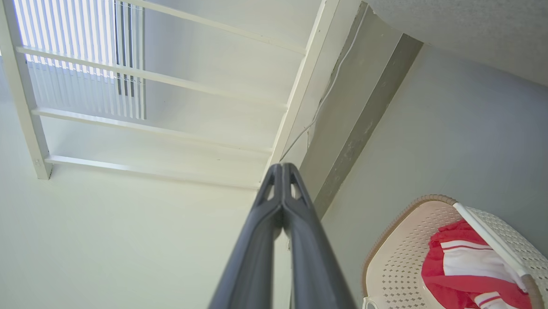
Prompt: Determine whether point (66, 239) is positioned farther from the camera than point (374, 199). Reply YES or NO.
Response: YES

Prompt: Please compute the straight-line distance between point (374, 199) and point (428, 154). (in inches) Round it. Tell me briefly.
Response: I'd say 8 inches.

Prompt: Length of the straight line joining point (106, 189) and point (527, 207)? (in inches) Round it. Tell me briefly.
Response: approx 46 inches

